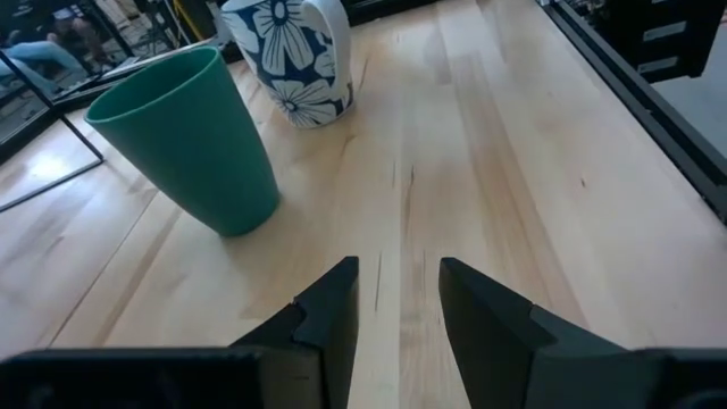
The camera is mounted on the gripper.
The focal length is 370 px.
How far would I have to move to get from the surface at (73, 288) to the surface at (637, 206) in a straight line?
[A] 0.218 m
[B] 0.134 m
[C] 0.082 m
[D] 0.357 m
D
Which one is more distant from the lens: the surface at (73, 288) or the surface at (584, 133)?
[A] the surface at (584, 133)
[B] the surface at (73, 288)
B
I'd like the distance from the camera to the surface at (637, 206).
[A] 0.081 m
[B] 0.176 m
B
Estimate the distance from the camera to the surface at (506, 76).
[A] 0.450 m
[B] 0.188 m
[C] 0.291 m
C
